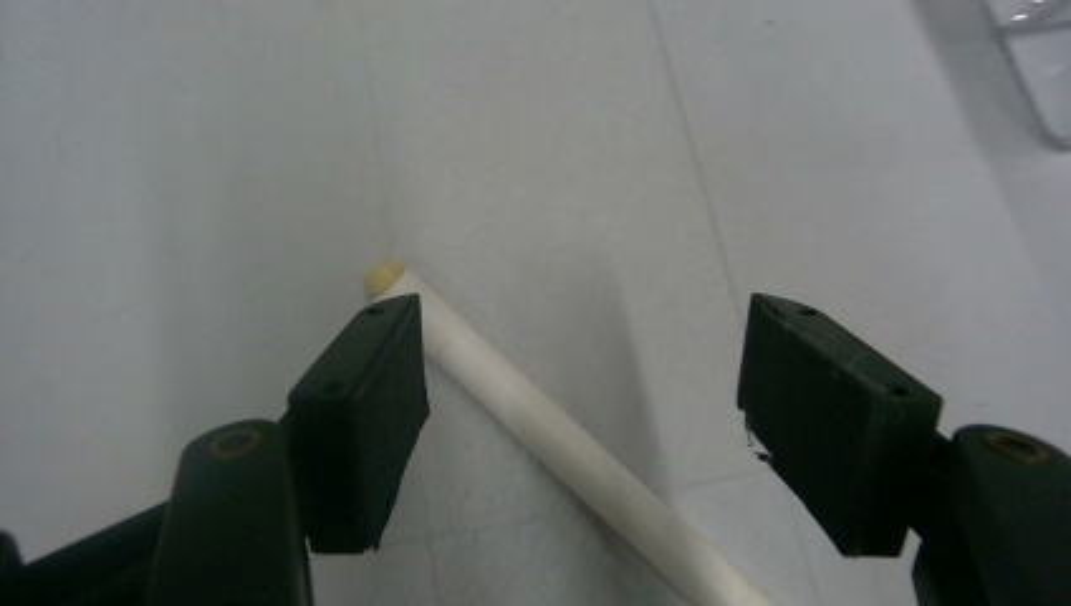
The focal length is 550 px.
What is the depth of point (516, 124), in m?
0.164
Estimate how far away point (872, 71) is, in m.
0.174
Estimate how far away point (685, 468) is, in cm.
14.4
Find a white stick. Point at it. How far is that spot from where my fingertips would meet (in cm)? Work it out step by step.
Where the fingertips would meet: pixel (577, 334), depth ≈ 11.2 cm
White stick: pixel (652, 526), depth ≈ 13.1 cm
Ahead = object depth − fingertip depth = 13.1 − 11.2 = 1.9 cm
Right of the fingertips ≈ 1.9 cm
Down from the fingertips ≈ 4.7 cm
Straight-line distance = √(ahead² + right² + down²) = √(1.9² + 1.9² + 4.7²) = 5.4 cm
